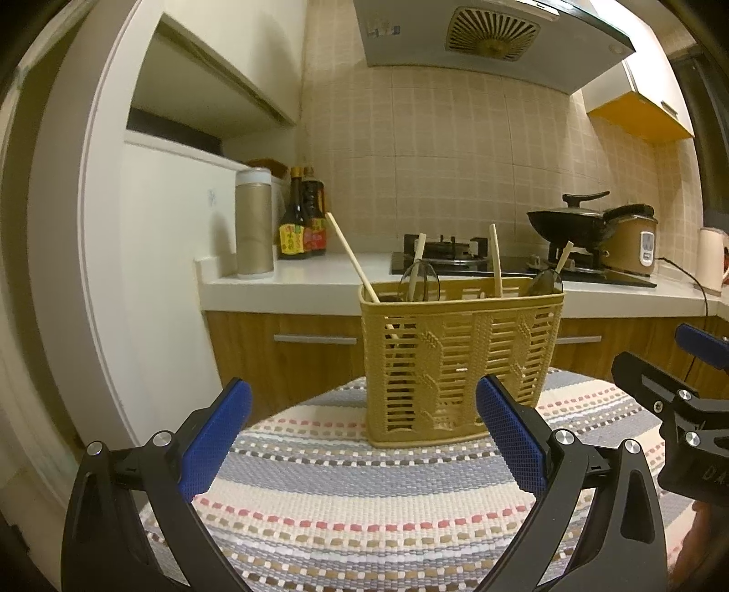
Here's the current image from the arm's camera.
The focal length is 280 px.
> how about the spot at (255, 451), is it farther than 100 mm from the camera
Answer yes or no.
yes
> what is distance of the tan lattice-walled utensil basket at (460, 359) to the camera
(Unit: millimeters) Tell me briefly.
About 215 mm from the camera.
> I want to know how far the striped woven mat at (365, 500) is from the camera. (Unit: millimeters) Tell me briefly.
Estimated at 184 mm.
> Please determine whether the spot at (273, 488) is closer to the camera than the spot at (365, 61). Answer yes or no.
yes
